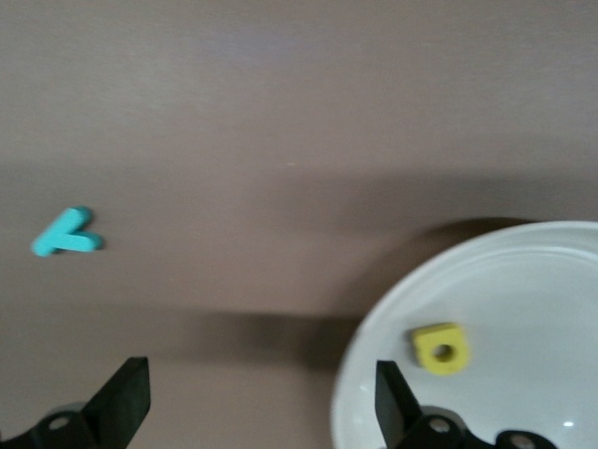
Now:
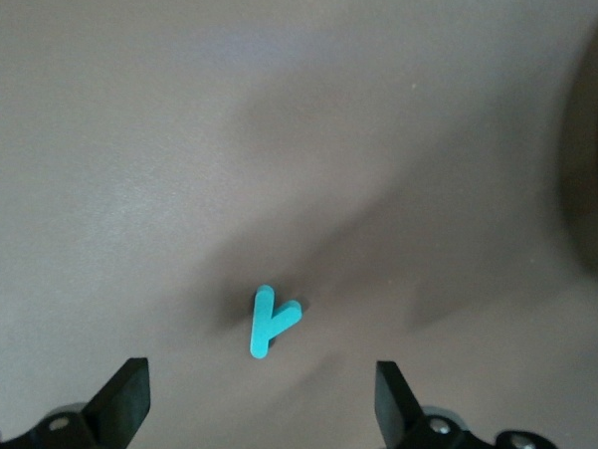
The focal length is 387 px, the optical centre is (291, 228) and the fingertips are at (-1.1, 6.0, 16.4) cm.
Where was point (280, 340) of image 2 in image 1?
[66, 255]
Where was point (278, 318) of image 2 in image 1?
[72, 237]
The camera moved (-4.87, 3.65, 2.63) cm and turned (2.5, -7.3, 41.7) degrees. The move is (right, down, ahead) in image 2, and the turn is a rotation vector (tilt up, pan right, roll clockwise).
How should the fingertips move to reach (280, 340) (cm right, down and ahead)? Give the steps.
Match in image 1: (66, 255)
Lens distortion: small
Corrected for the turn = (66, 255) rotated by (-2.5, 7.3, -41.7) degrees = (197, 389)
Disparity in x = 197 - 280 = -83 px
Pixels from centre = 197 - 291 = -94 px
Depth = (focal length * move right - pixels from centre * move ahead) / disparity = (387 * (-4.87) - (-94) * 2.63) / (-83) = (-1884.69 - (-247.22)) / (-83) = -1637.47 / (-83) = 19.7 cm
Right of the camera = (x - centre x) * depth / focal length = (280 - 291) * 19.7 / 387 = -0.6 cm
Down from the camera = (y - centre y) * depth / focal length = (340 - 228) * 19.7 / 387 = 5.7 cm
From the fingertips = (right, down, depth) - fingertips = (-0.6, 5.7, 19.7) - (-1.1, 6.0, 16.4) = (0.5, -0.3, 3.3) cm
Is that point where the fingertips would close? no
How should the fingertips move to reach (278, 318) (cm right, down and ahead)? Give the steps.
Match in image 1: (72, 237)
Lens distortion: small
Corrected for the turn = (72, 237) rotated by (-2.5, 7.3, -41.7) degrees = (191, 372)
Disparity in x = 191 - 278 = -87 px
Pixels from centre = 191 - 291 = -100 px
Depth = (focal length * move right - pixels from centre * move ahead) / disparity = (387 * (-4.87) - (-100) * 2.63) / (-87) = (-1884.69 - (-263)) / (-87) = -1621.69 / (-87) = 18.6 cm
Right of the camera = (x - centre x) * depth / focal length = (278 - 291) * 18.6 / 387 = -0.6 cm
Down from the camera = (y - centre y) * depth / focal length = (318 - 228) * 18.6 / 387 = 4.3 cm
From the fingertips = (right, down, depth) - fingertips = (-0.6, 4.3, 18.6) - (-1.1, 6.0, 16.4) = (0.5, -1.7, 2.2) cm
Is that point where the fingertips would close? no
